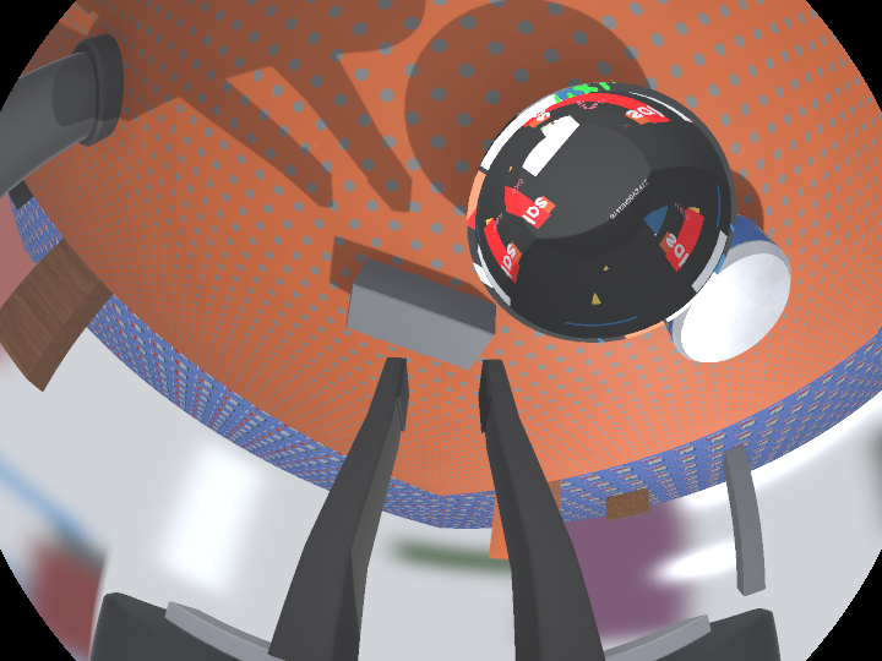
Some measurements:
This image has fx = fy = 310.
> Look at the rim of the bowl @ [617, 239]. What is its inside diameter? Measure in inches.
3.8
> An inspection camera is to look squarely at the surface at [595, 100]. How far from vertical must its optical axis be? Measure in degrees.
65
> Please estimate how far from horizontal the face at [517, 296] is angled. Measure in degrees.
84
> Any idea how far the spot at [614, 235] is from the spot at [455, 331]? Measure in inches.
3.7
